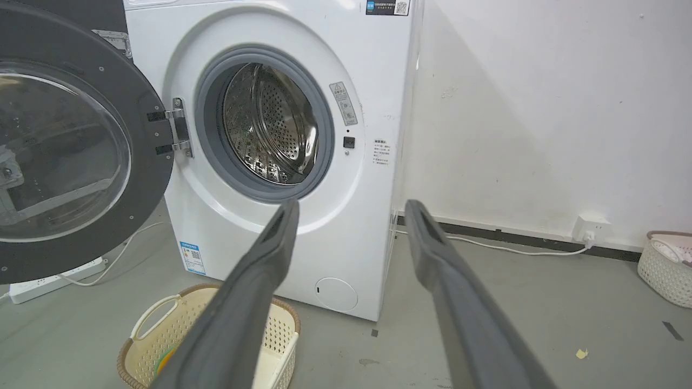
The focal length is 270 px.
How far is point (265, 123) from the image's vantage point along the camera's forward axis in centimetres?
95.3

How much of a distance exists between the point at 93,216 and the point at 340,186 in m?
0.462

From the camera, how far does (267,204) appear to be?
2.113 feet

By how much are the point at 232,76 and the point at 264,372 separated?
66.7 cm

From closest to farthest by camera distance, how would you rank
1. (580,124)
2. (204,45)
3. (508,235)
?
1. (204,45)
2. (580,124)
3. (508,235)

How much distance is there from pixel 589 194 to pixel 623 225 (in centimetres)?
17.8

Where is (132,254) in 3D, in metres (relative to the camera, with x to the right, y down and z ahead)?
(-0.775, 0.225, 0.939)

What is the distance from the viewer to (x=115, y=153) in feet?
1.605

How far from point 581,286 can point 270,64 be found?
111.5 cm

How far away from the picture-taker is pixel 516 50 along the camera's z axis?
800mm

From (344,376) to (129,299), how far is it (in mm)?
662

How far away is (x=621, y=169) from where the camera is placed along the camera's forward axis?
841 mm

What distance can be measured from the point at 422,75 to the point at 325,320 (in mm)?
824

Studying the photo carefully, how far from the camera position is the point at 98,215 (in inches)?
18.56

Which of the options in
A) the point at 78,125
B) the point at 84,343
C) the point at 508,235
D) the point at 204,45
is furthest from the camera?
the point at 508,235

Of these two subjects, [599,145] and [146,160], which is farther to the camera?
[599,145]

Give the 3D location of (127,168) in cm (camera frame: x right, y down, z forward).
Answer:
(-43.7, -4.7, 51.8)

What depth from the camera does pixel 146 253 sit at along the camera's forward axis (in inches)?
37.26

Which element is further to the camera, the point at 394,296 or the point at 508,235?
the point at 508,235

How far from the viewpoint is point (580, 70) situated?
30.40 inches

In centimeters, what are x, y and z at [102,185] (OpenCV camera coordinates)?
(-46.8, -1.3, 49.5)

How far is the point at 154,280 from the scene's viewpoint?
822 millimetres

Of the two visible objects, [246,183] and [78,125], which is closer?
[78,125]
